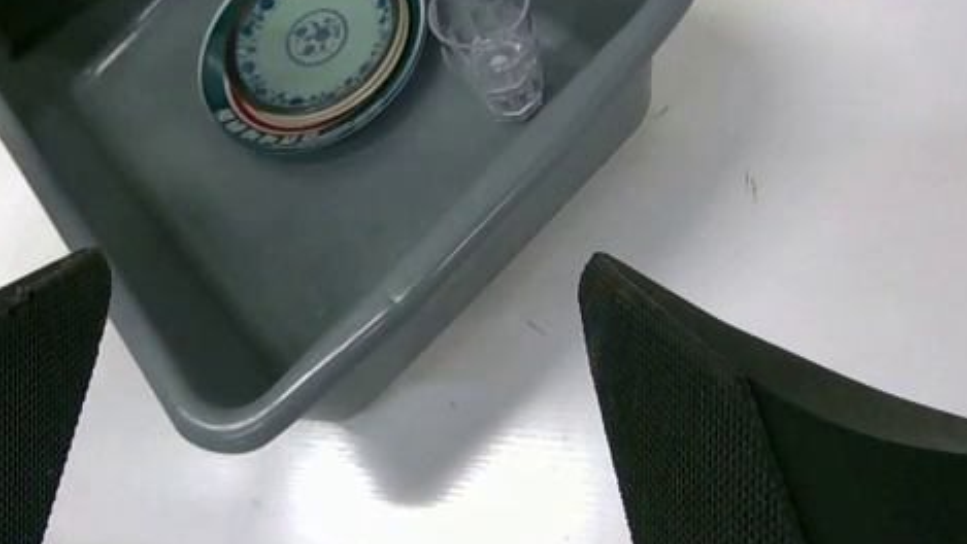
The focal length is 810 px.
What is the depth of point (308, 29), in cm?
68.1
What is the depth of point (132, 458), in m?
0.58
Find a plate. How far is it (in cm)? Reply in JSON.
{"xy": [252, 128], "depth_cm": 63.6}
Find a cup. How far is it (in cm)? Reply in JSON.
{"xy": [481, 17], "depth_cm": 53.7}
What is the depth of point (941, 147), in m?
0.47
